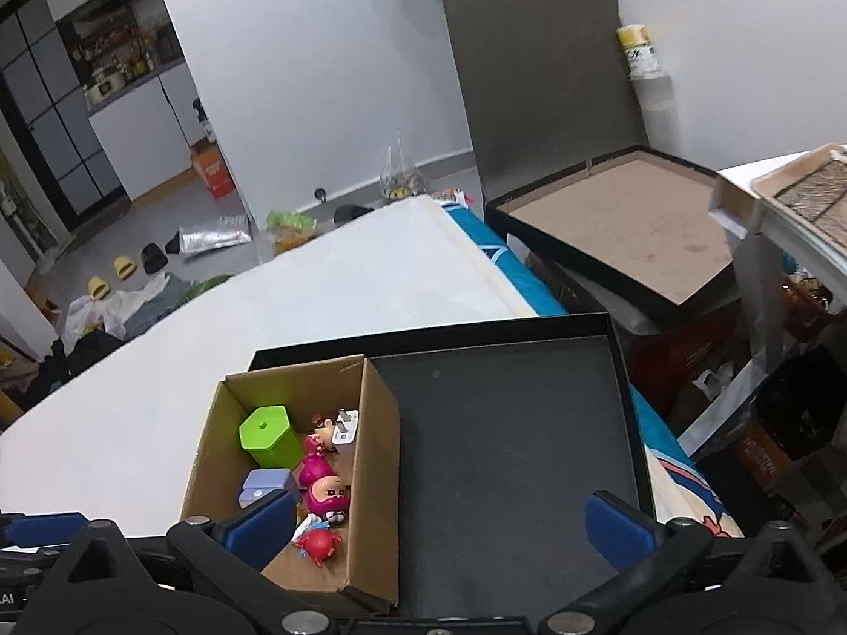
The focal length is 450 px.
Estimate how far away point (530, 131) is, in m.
0.716
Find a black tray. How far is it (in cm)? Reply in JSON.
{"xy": [492, 508], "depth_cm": 37.9}
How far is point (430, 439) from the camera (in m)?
0.433
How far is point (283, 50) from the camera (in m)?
1.075
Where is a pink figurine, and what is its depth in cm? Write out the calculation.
Location: (327, 500)
Endpoints: (319, 478), (334, 523)
Size in the image = √((334 - 319)² + (523 - 478)²) = 47 px
True size ≈ 4.1 cm
Distance = focal length · true size / size in the image = 450 · 4.1 / 47 = 39.3 cm
